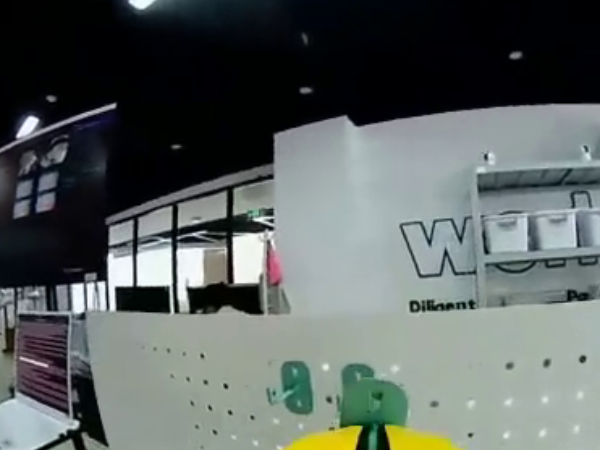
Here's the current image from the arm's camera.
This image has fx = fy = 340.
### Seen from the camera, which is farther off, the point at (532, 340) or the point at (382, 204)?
I'd go with the point at (382, 204).

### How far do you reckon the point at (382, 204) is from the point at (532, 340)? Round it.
About 269 centimeters.

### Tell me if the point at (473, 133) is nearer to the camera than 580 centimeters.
yes

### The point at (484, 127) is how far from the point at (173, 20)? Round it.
Best guess: 255 centimeters.

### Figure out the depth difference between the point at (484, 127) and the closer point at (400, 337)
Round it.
The point at (484, 127) is 227 centimeters farther back.

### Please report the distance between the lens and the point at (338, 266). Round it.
Roughly 272 centimeters from the viewpoint.

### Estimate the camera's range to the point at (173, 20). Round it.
Roughly 199 centimeters from the viewpoint.

